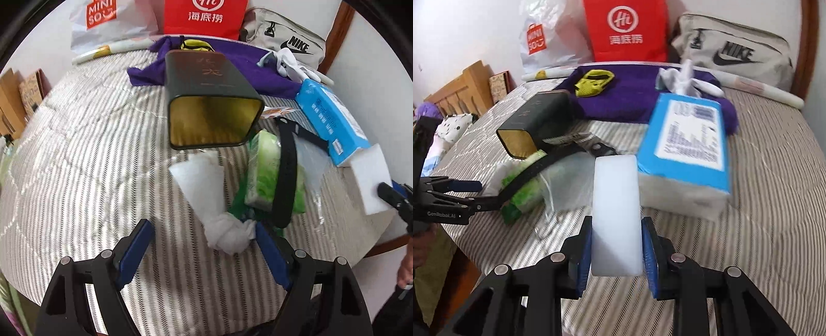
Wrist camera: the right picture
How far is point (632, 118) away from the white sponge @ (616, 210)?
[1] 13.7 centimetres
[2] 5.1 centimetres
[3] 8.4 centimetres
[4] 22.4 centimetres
4

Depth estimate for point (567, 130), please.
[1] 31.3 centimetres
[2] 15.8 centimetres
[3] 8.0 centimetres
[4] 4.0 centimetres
1

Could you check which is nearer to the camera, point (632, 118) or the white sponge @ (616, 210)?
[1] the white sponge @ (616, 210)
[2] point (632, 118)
1

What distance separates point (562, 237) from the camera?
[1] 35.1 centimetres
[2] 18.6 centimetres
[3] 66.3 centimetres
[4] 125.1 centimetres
2

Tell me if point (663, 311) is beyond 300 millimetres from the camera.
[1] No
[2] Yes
1

